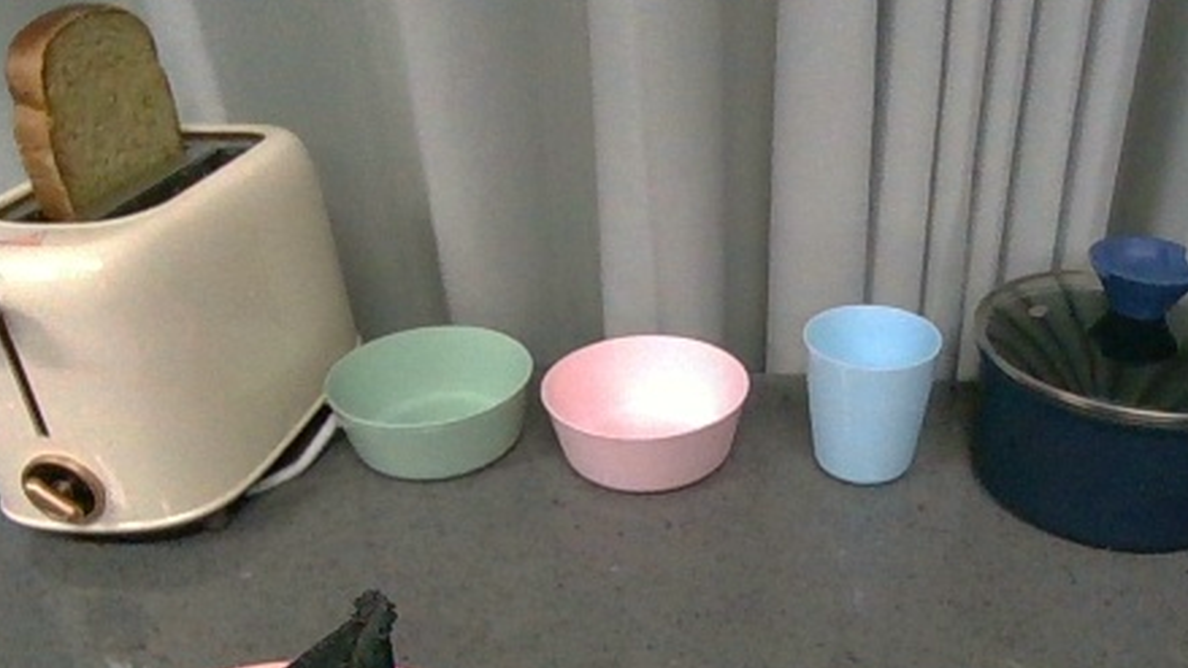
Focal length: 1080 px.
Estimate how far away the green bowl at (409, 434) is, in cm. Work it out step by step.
Actual span ~ 10.9 cm
Opposite edges: (335, 412), (524, 395)
Span in pixels = sqrt((524 - 335)**2 + (412 - 395)**2) = 190 px
Distance = focal length * actual span / span in pixels = 1080 * 10.9 / 190 = 62.0 cm
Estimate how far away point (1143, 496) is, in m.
0.542
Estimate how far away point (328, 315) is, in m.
0.666
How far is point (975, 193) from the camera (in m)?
0.655
